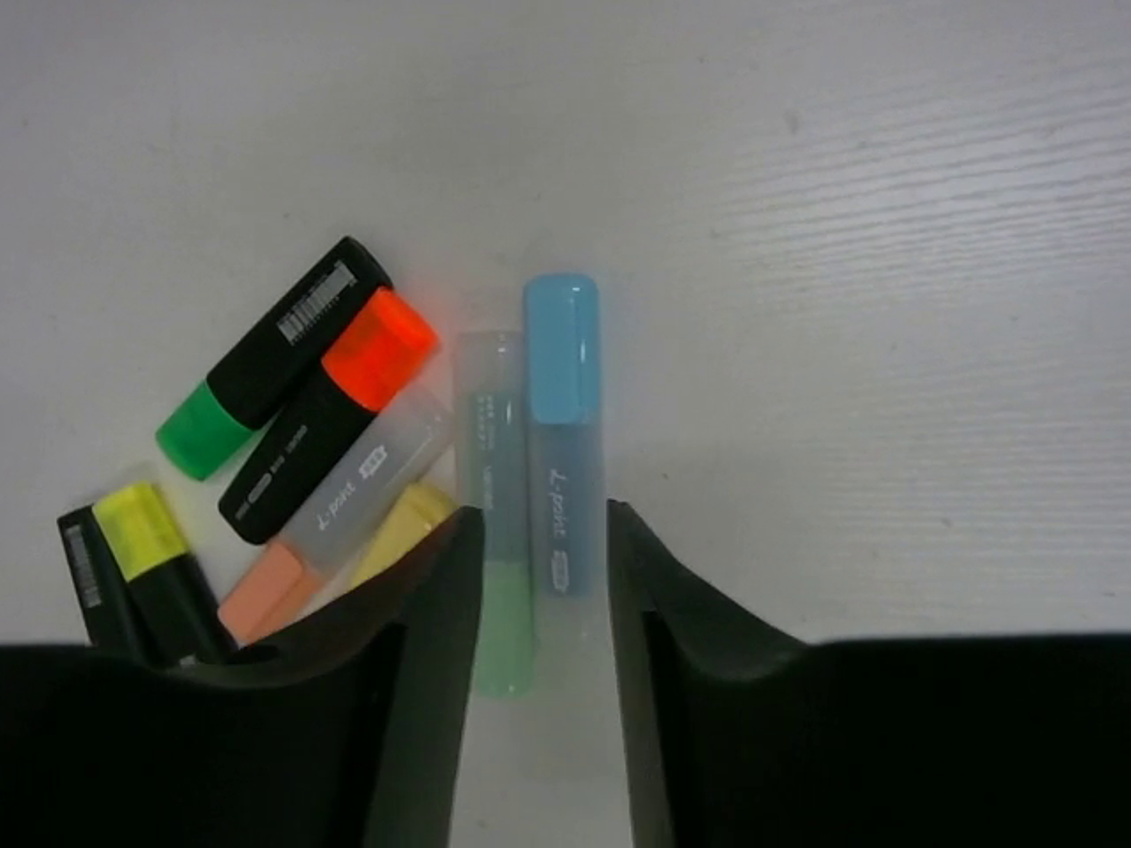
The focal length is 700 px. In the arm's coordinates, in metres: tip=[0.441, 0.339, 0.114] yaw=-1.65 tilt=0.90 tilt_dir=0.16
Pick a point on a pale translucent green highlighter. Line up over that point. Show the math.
Pale translucent green highlighter: pixel (488, 357)
Going straight down, the gripper lands at: (623, 486)
Gap right in the image ~ -0.041 m
Gap up in the image ~ 0.041 m
Image right, in the arm's axes = (cos(yaw), sin(yaw)) = (cos(-1.65), sin(-1.65)) = (-0.079, -0.997)
Image up, in the arm's axes = (-sin(yaw), cos(yaw)) = (0.997, -0.079)
Move = gap right * image right + gap up * image up = -0.041 * (-0.079, -0.997) + 0.041 * (0.997, -0.079) = (0.044, 0.038) m
New position = tip + move = (0.441, 0.339) + (0.044, 0.038) = (0.485, 0.377) m
Distance to move = sqrt(0.044**2 + 0.038**2) = 0.058 m
Lined up before moving (within 0.02 m)? 0.058 >= 0.02, so no
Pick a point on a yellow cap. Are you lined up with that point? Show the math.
Yellow cap: pixel (135, 520)
Going straight down, the gripper lands at: (623, 486)
Gap right in the image ~ -0.182 m
Gap up in the image ~ -0.013 m
Image right, in the arm's axes = (cos(yaw), sin(yaw)) = (cos(-1.65), sin(-1.65)) = (-0.079, -0.997)
Image up, in the arm's axes = (-sin(yaw), cos(yaw)) = (0.997, -0.079)
Move = gap right * image right + gap up * image up = -0.182 * (-0.079, -0.997) + (-0.013) * (0.997, -0.079) = (0.001, 0.182) m
New position = tip + move = (0.441, 0.339) + (0.001, 0.182) = (0.442, 0.521) m
Distance to move = sqrt(0.001**2 + 0.182**2) = 0.182 m
Lined up (within 0.02 m)? 0.182 >= 0.02, so no
